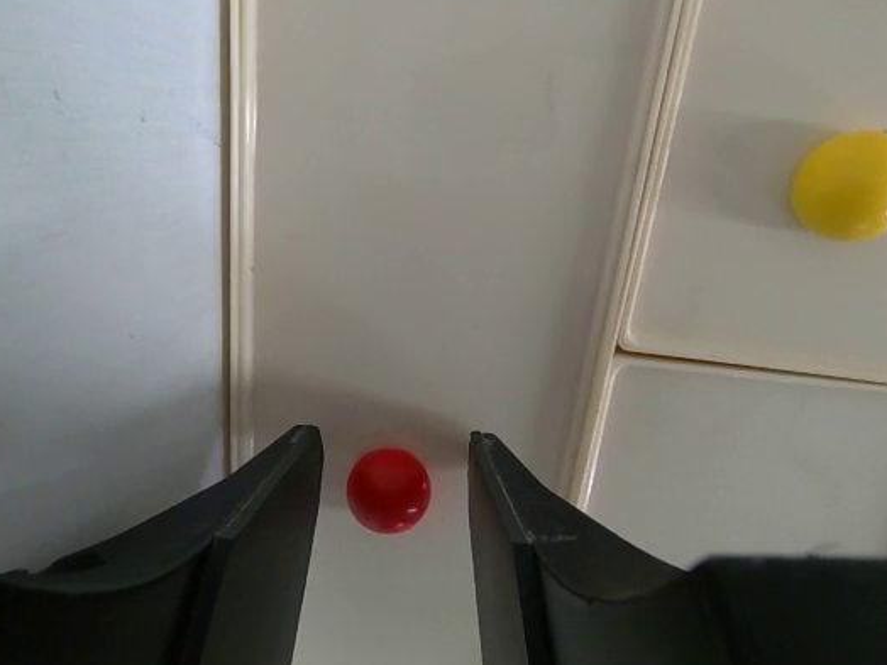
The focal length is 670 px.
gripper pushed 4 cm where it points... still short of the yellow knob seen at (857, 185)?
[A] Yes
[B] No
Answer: [B]
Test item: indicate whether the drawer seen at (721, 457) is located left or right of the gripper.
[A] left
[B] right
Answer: [B]
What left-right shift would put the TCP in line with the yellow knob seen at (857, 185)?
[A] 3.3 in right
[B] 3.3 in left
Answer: [A]
